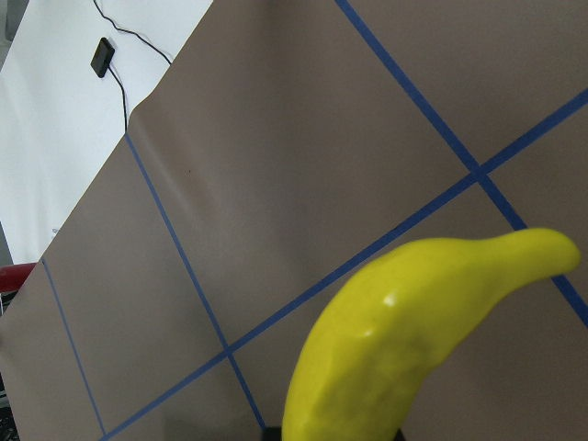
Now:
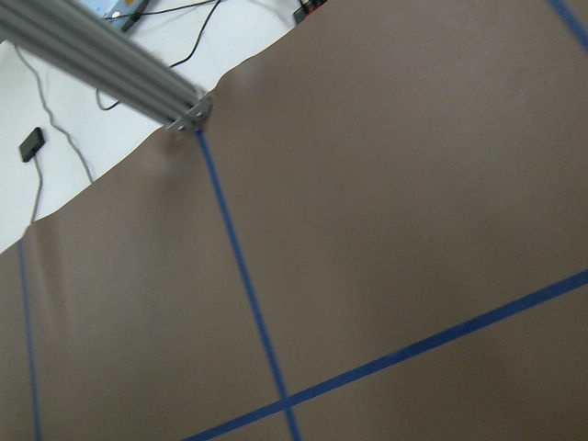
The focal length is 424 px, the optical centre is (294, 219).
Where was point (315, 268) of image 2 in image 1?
out of view
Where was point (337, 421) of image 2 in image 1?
out of view
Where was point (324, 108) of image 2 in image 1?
out of view
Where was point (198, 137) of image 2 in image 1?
out of view
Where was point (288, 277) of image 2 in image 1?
out of view
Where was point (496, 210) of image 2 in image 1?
out of view
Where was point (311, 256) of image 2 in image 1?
out of view
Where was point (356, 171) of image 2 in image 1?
out of view
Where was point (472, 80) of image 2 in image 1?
out of view
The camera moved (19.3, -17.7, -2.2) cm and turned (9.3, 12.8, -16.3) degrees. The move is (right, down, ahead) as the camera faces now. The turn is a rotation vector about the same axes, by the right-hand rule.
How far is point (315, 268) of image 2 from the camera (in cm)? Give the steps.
In image 1: out of view, so can't triangulate
Depth ≈ 42.6 cm
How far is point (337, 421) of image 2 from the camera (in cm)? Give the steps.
In image 1: out of view, so can't triangulate
Depth ≈ 38.4 cm
